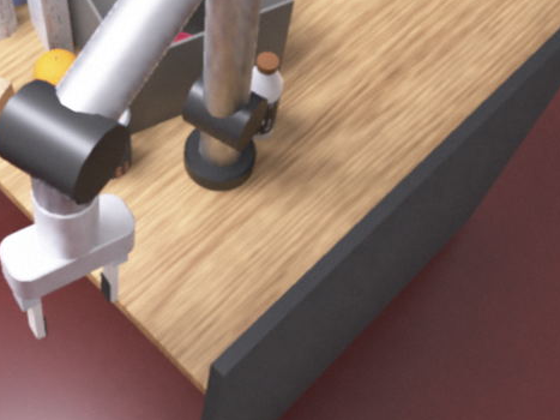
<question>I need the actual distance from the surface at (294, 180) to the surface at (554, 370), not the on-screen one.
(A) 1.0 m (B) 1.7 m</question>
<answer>A</answer>
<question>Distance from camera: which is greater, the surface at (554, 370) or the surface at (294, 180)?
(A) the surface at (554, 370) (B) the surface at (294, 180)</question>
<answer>A</answer>
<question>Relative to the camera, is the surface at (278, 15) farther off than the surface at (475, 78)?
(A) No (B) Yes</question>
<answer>A</answer>
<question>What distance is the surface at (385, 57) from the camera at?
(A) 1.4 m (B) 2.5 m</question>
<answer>A</answer>
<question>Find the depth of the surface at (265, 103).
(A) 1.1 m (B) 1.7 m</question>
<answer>A</answer>
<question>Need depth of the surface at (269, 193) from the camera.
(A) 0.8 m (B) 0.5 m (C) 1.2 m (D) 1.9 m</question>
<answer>C</answer>
